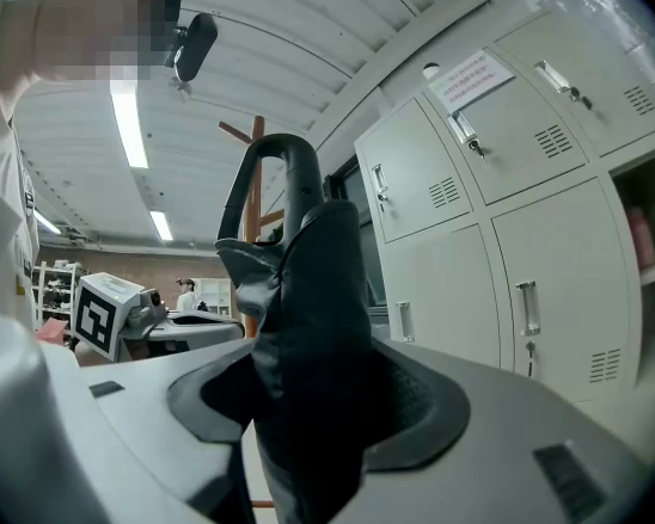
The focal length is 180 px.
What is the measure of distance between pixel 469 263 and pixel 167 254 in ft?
16.994

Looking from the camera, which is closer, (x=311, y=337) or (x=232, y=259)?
(x=311, y=337)

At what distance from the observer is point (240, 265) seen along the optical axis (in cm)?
9.6

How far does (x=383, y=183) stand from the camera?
0.549 m

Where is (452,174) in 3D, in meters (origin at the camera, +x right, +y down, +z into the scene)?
(0.315, -0.212, 0.374)

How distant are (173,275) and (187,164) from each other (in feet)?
10.176

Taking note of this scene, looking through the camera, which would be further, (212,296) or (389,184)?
(212,296)

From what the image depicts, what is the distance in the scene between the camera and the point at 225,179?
206.5cm

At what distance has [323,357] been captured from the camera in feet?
0.240

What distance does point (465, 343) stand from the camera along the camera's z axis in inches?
13.61

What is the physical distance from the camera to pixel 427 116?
1.318 ft

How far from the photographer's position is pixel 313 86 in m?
1.132

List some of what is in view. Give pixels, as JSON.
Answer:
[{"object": "curved handle", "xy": [280, 166]}]

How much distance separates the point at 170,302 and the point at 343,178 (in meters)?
4.519

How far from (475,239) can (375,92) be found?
1.421 metres

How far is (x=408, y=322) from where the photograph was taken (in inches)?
18.27

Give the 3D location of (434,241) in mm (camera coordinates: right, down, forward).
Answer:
(271, -48, 422)

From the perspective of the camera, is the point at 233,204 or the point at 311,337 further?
the point at 233,204
